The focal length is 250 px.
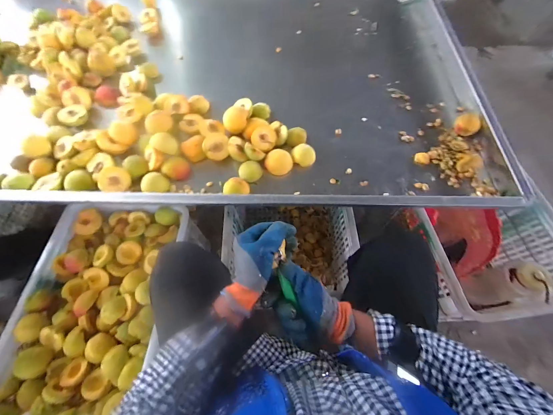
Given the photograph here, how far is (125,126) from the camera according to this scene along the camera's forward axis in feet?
1.990

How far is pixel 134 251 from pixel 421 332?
0.662m

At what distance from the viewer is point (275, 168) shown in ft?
1.909

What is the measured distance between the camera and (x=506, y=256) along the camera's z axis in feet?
2.516

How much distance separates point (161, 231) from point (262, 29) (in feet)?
3.379

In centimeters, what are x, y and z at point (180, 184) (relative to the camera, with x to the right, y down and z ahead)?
(-22.2, -5.4, 57.2)

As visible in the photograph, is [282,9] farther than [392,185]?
Yes

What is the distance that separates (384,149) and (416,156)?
0.273ft

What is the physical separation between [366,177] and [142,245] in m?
0.616

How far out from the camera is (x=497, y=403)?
25.4cm

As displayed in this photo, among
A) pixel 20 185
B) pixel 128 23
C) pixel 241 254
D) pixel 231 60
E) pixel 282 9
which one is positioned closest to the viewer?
pixel 241 254

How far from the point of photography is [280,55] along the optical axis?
1.208 meters

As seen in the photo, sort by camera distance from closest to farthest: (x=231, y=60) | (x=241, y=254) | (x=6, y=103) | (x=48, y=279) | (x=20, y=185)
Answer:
(x=241, y=254) → (x=20, y=185) → (x=48, y=279) → (x=6, y=103) → (x=231, y=60)

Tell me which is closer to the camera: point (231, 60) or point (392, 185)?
point (392, 185)

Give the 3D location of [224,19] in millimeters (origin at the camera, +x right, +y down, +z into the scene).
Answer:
(-237, -865, 1139)

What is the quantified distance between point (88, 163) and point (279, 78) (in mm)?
993

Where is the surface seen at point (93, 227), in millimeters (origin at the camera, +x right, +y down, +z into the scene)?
(-514, 55, 694)

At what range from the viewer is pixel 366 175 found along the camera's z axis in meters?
0.573

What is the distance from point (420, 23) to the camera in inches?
34.41

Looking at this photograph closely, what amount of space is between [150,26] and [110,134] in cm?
50.9

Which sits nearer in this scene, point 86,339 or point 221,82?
point 86,339

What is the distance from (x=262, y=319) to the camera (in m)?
0.355

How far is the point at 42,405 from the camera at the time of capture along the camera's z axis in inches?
19.66
